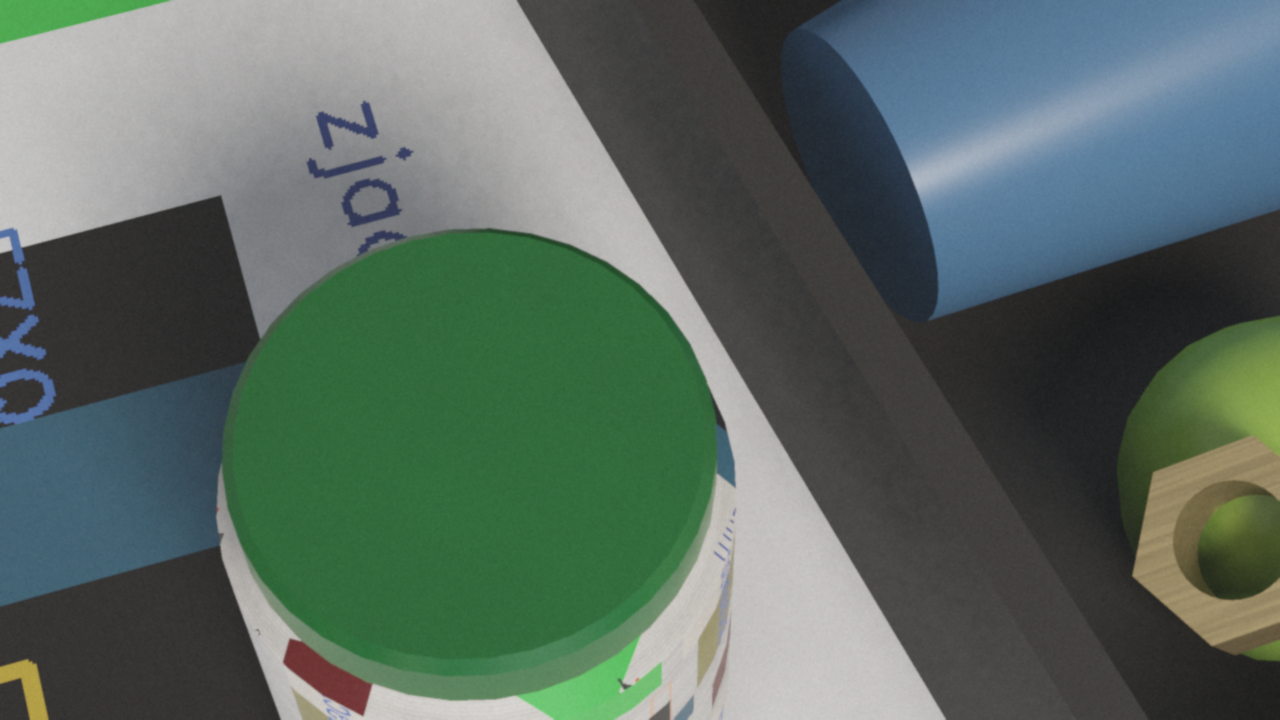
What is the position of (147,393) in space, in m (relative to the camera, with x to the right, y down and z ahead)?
(-0.102, 0.007, 0.577)

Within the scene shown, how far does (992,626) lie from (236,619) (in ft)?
0.517

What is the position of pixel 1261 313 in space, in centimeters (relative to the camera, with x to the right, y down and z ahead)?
(12.9, -1.0, 58.0)

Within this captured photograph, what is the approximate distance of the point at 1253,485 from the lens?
48.3cm

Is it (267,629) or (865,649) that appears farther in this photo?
(865,649)

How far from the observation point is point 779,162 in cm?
51.4

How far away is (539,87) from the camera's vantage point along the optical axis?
611 mm

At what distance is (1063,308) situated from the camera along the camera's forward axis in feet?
1.905

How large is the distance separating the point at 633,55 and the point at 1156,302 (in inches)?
4.88

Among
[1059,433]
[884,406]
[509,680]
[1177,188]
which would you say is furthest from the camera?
[1059,433]

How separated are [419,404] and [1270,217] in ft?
0.737

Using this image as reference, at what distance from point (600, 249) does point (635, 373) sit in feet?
0.477

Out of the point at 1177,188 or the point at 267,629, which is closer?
the point at 267,629

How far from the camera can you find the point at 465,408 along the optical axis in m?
0.446

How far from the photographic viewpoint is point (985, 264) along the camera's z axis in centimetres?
52.7

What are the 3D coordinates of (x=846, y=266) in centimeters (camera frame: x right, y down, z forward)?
(3.7, -1.7, 50.4)

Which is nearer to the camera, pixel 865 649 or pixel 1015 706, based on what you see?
pixel 1015 706

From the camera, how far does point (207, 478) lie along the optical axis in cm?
56.8

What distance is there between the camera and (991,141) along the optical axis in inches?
20.28

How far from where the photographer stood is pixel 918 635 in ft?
1.755

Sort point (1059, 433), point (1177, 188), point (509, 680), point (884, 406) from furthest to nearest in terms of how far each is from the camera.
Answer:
point (1059, 433)
point (1177, 188)
point (884, 406)
point (509, 680)

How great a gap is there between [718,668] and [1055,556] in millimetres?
92

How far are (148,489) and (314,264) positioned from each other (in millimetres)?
61
